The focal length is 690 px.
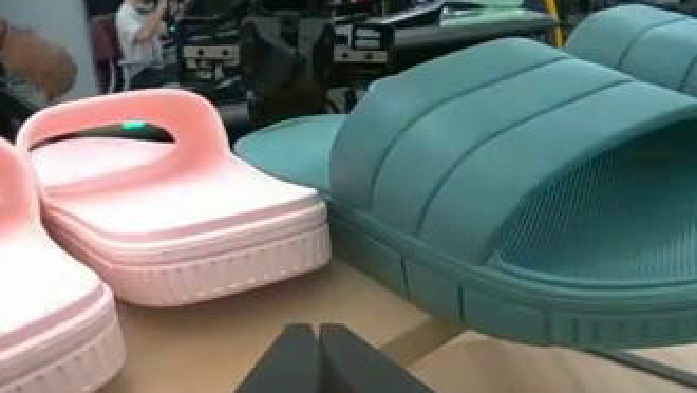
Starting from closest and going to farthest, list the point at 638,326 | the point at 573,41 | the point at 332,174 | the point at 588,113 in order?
the point at 638,326 → the point at 588,113 → the point at 332,174 → the point at 573,41

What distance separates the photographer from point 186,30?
0.582 metres

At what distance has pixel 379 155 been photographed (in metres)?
0.218

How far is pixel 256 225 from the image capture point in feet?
0.691

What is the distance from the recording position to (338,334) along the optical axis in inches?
3.97

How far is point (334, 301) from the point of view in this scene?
0.747ft

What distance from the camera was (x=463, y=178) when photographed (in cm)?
19.7

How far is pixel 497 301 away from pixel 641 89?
3.44 inches

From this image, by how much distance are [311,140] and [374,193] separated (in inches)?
4.75

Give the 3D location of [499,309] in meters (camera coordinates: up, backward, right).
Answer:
(-0.030, -0.184, 0.039)

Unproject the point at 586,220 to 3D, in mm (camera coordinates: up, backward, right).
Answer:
(-7, -201, 65)

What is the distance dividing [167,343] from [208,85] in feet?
1.344

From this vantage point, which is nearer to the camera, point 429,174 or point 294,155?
point 429,174

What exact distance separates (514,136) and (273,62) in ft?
1.165

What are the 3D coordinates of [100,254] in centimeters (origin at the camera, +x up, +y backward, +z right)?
(-1.9, -21.9, -8.3)

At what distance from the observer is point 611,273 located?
180 millimetres

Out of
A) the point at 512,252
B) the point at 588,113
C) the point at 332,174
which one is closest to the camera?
the point at 512,252

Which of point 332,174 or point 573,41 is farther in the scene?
point 573,41

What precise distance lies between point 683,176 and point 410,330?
96mm

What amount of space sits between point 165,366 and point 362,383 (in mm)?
133

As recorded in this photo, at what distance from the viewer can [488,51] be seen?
0.836 feet

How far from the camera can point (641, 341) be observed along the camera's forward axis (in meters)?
0.168

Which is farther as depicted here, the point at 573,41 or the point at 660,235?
the point at 573,41
